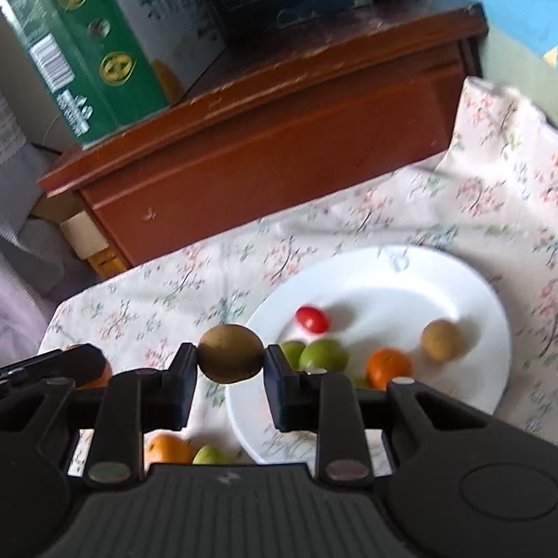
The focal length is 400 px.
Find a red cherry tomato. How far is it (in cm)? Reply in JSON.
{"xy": [311, 318], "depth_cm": 29.3}
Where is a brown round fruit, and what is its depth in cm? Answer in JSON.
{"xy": [441, 340], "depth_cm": 22.3}
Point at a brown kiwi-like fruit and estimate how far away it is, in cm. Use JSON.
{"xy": [232, 353], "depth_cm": 13.9}
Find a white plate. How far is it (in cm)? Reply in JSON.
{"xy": [465, 294], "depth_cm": 25.2}
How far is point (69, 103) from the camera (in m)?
0.356
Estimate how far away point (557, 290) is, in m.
0.221
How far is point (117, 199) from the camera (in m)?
0.429
